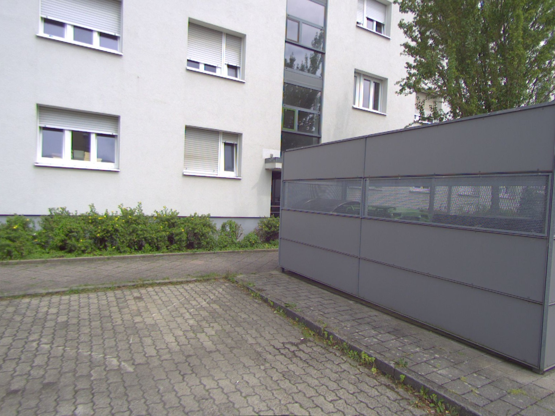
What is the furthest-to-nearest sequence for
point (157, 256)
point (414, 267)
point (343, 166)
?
point (157, 256)
point (343, 166)
point (414, 267)

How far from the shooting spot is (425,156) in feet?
12.7

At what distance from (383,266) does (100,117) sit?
7.80m

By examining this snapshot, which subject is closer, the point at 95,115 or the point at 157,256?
the point at 157,256

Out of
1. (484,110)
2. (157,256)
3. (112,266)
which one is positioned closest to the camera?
(484,110)

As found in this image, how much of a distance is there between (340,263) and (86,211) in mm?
5882

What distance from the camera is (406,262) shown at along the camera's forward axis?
13.4 ft

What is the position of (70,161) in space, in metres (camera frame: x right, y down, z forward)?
(-4.98, -1.08, 8.25)

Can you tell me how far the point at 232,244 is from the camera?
8.53 m

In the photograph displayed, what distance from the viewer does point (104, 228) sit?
7.50 metres

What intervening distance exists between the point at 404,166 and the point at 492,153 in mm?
990

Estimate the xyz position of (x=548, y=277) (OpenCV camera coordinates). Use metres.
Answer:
(2.36, 0.58, 2.97)

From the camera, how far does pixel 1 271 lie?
17.9 ft

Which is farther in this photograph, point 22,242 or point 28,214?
point 28,214

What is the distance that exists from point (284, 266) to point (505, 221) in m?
4.22

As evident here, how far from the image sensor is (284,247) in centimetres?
644

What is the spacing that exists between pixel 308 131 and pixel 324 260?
7164 millimetres

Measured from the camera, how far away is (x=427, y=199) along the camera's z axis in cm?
387

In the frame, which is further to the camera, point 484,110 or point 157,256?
point 157,256

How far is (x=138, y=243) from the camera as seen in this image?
26.4 feet

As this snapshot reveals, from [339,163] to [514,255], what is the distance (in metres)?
2.67

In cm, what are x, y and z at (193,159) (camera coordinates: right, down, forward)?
(-244, -135, 989)

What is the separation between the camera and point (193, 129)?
9872 mm
